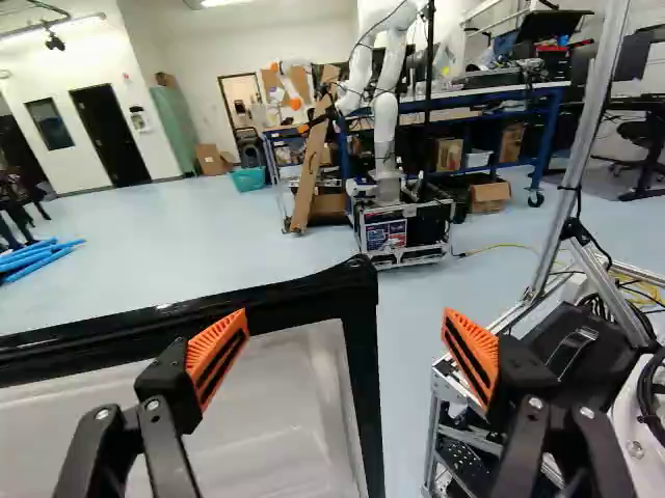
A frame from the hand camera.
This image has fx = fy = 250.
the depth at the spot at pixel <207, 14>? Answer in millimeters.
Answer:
4811
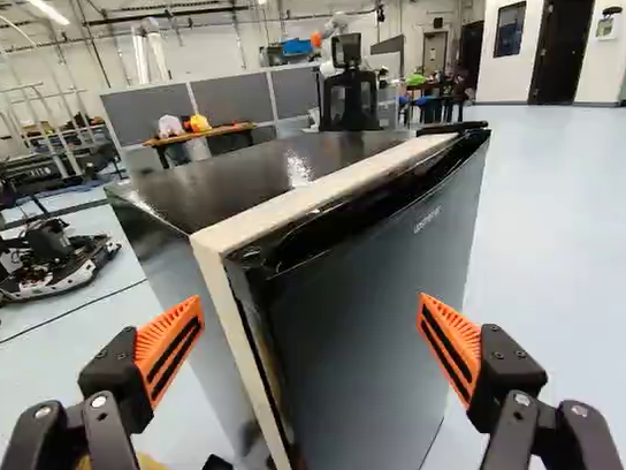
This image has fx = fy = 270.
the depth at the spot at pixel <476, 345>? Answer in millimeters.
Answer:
128
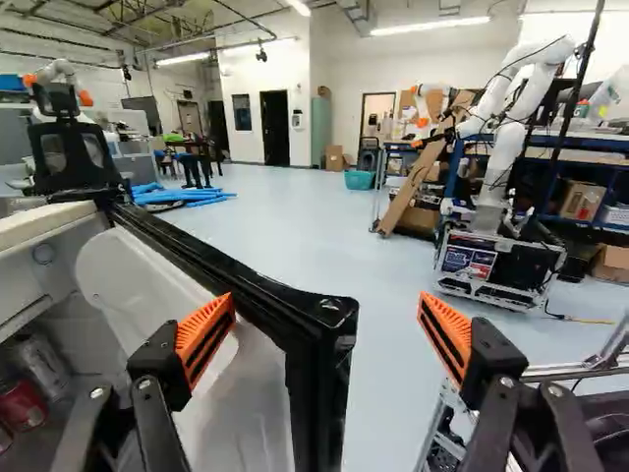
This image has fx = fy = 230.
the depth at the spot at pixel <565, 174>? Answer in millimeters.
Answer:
1736
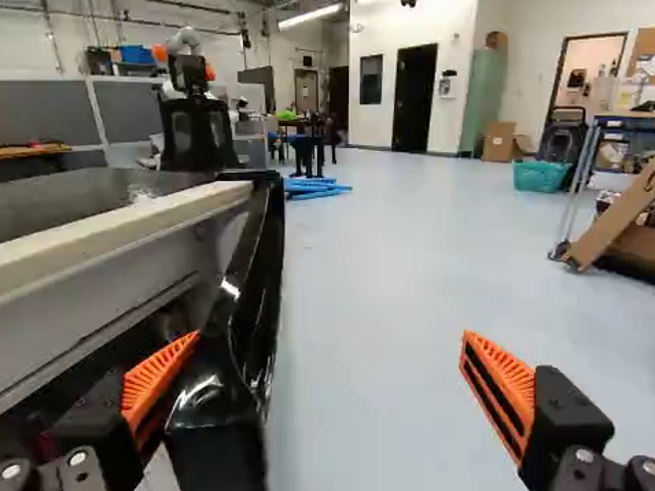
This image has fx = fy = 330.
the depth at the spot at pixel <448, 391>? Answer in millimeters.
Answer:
1096
